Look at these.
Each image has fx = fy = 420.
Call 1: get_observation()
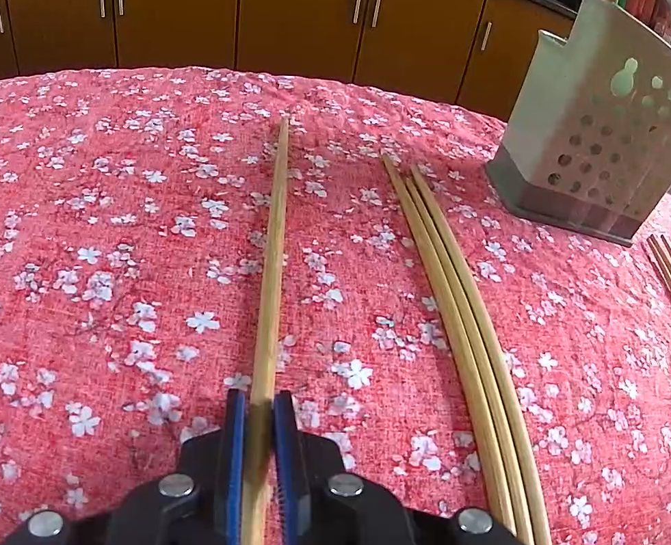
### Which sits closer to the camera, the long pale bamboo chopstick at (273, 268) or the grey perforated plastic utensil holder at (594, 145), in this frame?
Going with the long pale bamboo chopstick.

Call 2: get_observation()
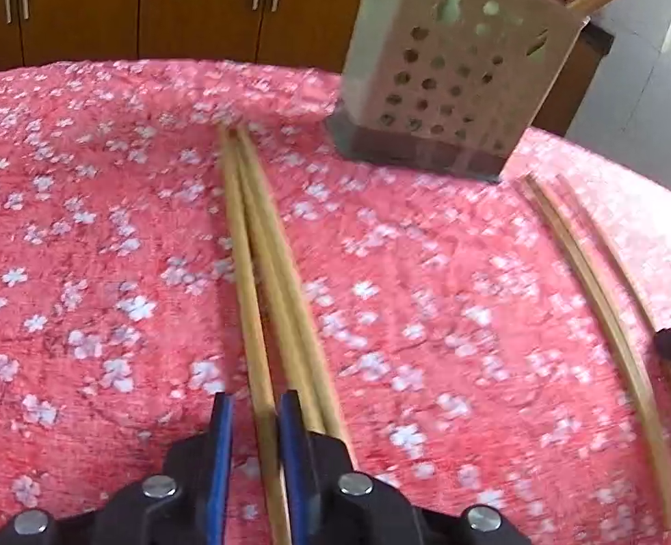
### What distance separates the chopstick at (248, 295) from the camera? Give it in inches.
Approximately 6.2 inches.

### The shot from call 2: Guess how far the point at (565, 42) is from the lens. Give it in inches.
I'd say 8.4 inches.

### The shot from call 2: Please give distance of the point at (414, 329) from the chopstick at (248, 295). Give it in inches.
Around 2.8 inches.

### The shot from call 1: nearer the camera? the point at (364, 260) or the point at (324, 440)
Should be the point at (324, 440).

